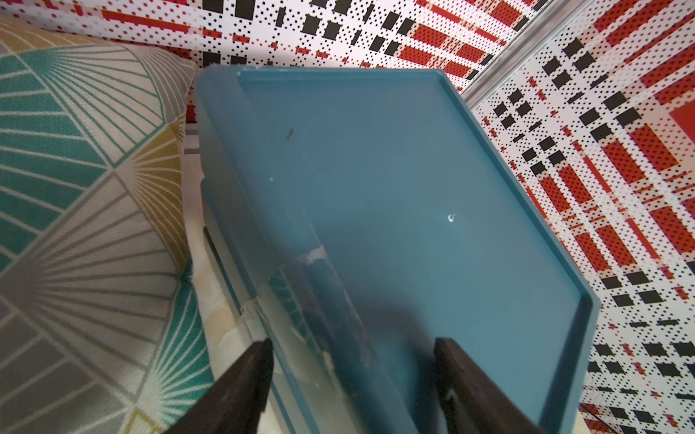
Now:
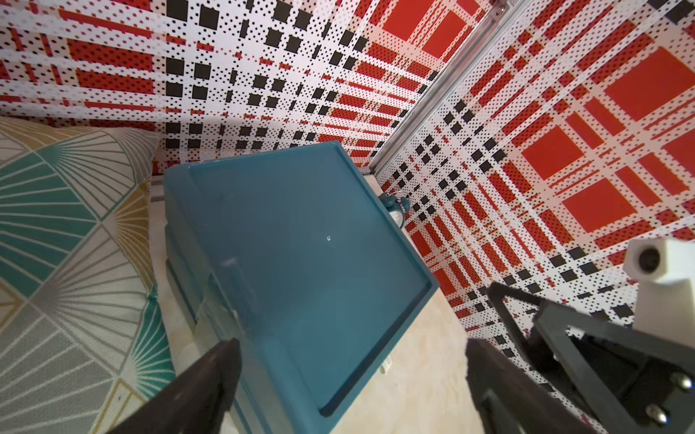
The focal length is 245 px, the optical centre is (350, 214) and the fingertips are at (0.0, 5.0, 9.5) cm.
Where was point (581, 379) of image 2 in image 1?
out of view
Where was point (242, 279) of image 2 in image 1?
[339, 289]
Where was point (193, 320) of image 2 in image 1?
[236, 308]
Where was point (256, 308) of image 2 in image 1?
[368, 355]
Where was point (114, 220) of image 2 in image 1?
[132, 168]
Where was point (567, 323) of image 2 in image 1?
out of view
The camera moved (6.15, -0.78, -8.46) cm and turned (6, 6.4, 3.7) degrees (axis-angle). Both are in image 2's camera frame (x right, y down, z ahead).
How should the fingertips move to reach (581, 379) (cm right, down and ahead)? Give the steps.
In image 1: out of view, so can't triangulate
Estimated depth ~ 14.2 cm
Right of the camera ~ 13.4 cm
Down from the camera ~ 9.1 cm
From the fingertips = (right, down, depth) - fingertips = (13.4, 9.1, 14.2) - (0.0, 5.0, 9.5) = (13.4, 4.1, 4.7) cm
Between the fingers? no
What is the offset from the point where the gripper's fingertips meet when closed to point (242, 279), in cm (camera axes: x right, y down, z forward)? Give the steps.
In image 1: (339, 289)
Lens distortion: small
With the camera's turn undone = (339, 289) rotated by (-6, -6.4, -3.7) degrees = (316, 321)
Shift in x = 316 - 242 = 74 px
Pixels from centre = 316 - 350 = -34 px
Depth = (focal length * move right - pixels from centre * move ahead) / shift = (245 * 6.15 - (-34) * (-8.46)) / 74 = (1506.75 - 287.64) / 74 = 1219.11 / 74 = 16.5 cm
Right of the camera ~ -7.3 cm
Down from the camera ~ 4.1 cm
From the fingertips = (right, down, depth) - fingertips = (-7.3, 4.1, 16.5) - (0.0, 5.0, 9.5) = (-7.3, -0.9, 7.0) cm
Between the fingers? no
